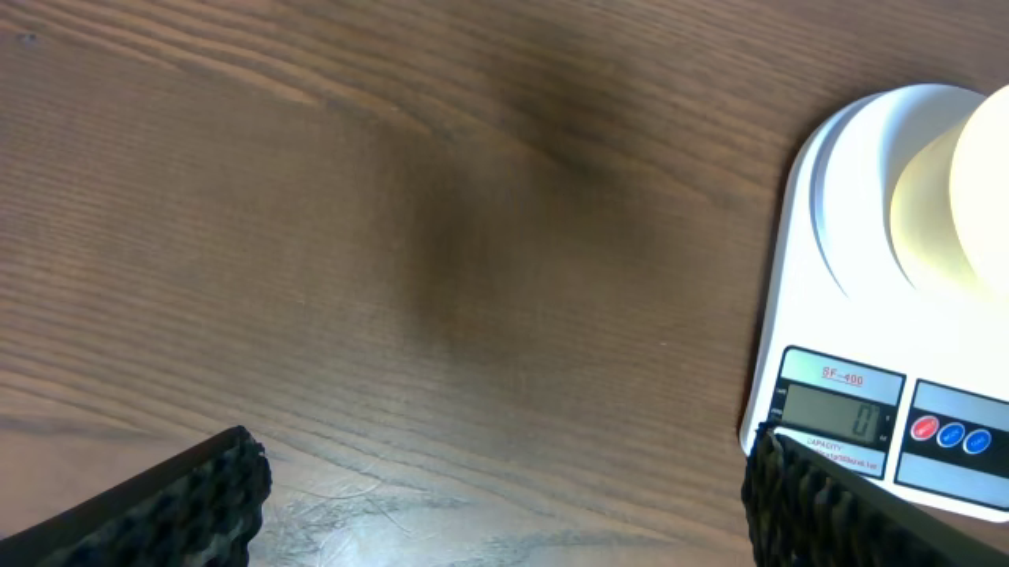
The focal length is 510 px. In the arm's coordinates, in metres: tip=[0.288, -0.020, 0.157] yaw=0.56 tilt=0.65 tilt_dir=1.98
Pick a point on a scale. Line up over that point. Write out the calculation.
Scale: pixel (880, 378)
Going straight down, the gripper lands at: (467, 409)
Offset right in the image ≈ 0.209 m
Offset up in the image ≈ 0.018 m
Image right, in the arm's axes = (cos(yaw), sin(yaw)) = (cos(0.56), sin(0.56)) = (0.847, 0.531)
Image up, in the arm's axes = (-sin(yaw), cos(yaw)) = (-0.531, 0.847)
Move = offset right · image right + offset up · image up = 0.209 · (0.847, 0.531) + 0.018 · (-0.531, 0.847) = (0.167, 0.126) m
New position = tip + move = (0.288, -0.020) + (0.167, 0.126) = (0.455, 0.106) m
Distance to move = √(0.167² + 0.126²) = 0.209 m
Already lined up (within 0.02 m)? 0.209 ≥ 0.02, so no
